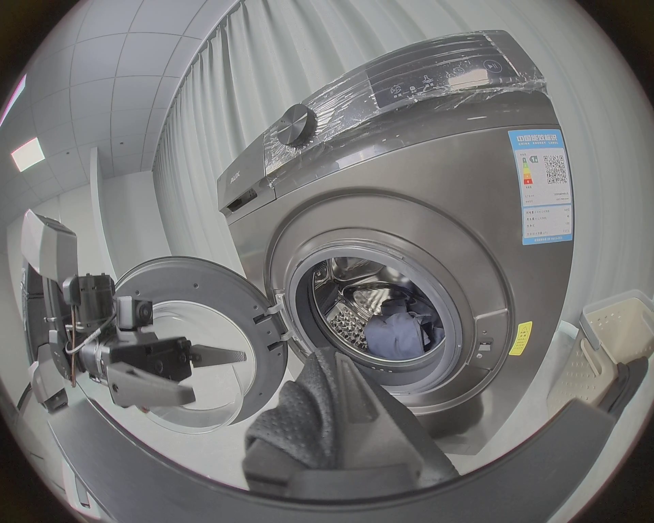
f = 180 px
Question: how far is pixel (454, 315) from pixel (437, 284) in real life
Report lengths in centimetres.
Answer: 5.0 cm

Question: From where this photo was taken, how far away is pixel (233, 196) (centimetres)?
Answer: 32.8 cm

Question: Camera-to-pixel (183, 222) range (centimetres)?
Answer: 193.5 cm

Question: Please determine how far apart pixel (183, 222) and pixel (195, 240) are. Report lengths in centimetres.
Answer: 43.5 cm

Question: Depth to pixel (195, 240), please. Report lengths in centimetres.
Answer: 182.7 cm

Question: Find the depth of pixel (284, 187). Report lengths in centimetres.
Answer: 25.6 cm

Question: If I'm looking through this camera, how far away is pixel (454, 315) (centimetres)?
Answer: 18.8 cm

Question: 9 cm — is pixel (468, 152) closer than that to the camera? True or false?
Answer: false

